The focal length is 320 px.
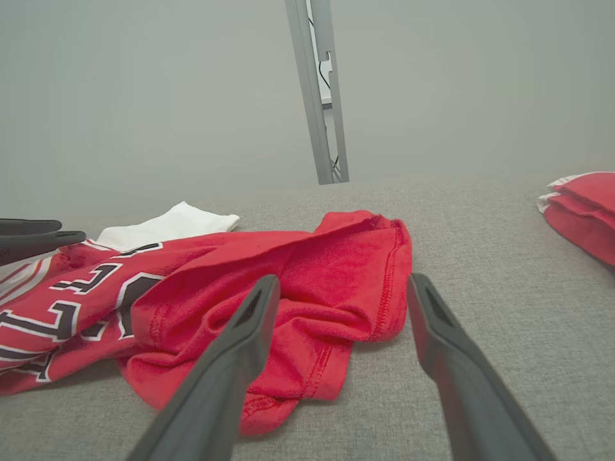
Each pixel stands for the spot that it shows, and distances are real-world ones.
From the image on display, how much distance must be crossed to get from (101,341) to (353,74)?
23.54 inches

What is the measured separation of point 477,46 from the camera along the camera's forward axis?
1.861 feet

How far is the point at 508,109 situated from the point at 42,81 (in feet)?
2.995

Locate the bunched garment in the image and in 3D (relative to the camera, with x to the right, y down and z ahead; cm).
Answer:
(325,269), at (1.2, 2.6, 20.8)

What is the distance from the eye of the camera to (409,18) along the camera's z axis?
56.3cm

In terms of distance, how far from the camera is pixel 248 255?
18.7 cm

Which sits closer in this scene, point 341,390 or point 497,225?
point 341,390

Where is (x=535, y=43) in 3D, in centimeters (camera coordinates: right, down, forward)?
(41.1, -34.1, 55.0)

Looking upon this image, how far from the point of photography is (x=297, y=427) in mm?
148

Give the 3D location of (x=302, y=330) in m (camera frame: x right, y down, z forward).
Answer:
(-0.003, 0.056, 0.173)

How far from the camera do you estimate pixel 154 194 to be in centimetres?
77.0

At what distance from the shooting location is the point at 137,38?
24.22 inches

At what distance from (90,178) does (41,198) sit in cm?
14.6

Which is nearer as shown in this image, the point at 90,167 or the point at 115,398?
the point at 115,398

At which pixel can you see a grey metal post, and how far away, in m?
[314, 97], 0.647 m

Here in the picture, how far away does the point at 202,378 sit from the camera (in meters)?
0.068

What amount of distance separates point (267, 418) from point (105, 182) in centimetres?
78.2

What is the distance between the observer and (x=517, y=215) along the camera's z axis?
0.891ft

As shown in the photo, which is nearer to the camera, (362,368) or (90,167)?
(362,368)
